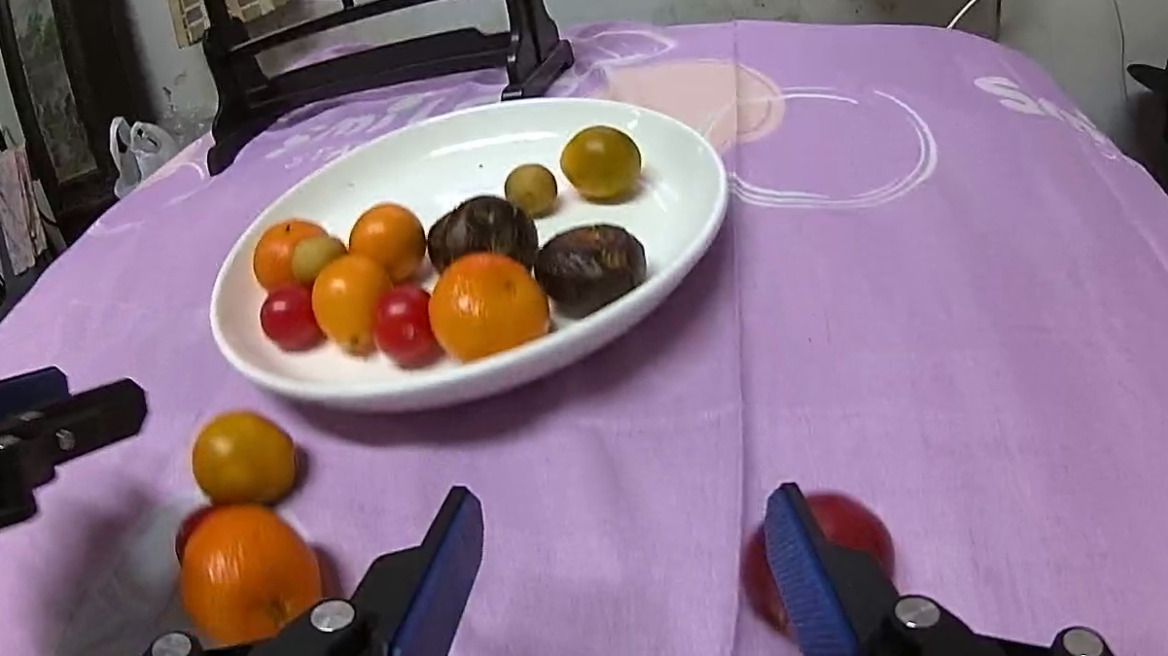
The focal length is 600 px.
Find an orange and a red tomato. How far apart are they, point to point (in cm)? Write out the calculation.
Orange: pixel (487, 301), depth ≈ 20.0 cm
Red tomato: pixel (849, 525), depth ≈ 12.9 cm
Gap in the image plane ≈ 11.5 cm
Depth gap = 20.0 - 12.9 = 7.1 cm
Total distance = √(gap in the image plane² + depth gap²) = √(11.5² + 7.1²) = 13.5 cm
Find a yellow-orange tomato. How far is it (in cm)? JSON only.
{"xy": [346, 293], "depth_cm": 22.2}
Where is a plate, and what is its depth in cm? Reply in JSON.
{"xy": [443, 160], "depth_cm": 35.6}
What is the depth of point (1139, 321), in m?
0.192
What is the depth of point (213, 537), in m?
0.135
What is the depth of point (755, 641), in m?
0.141
